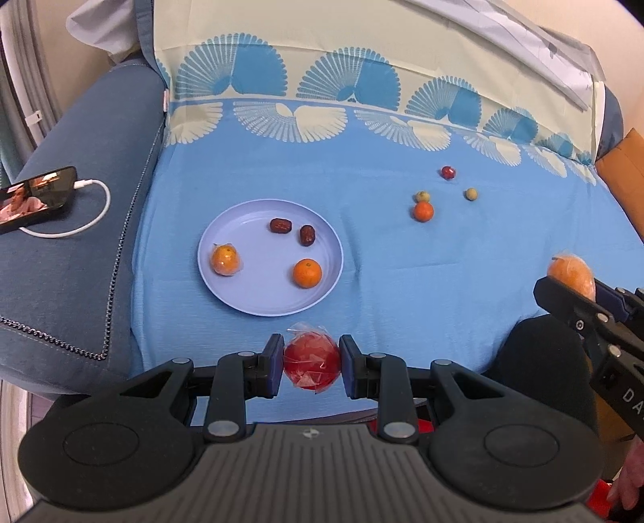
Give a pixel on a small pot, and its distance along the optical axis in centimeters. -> can't see any small pot
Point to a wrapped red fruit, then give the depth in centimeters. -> 312,364, 13.2 cm
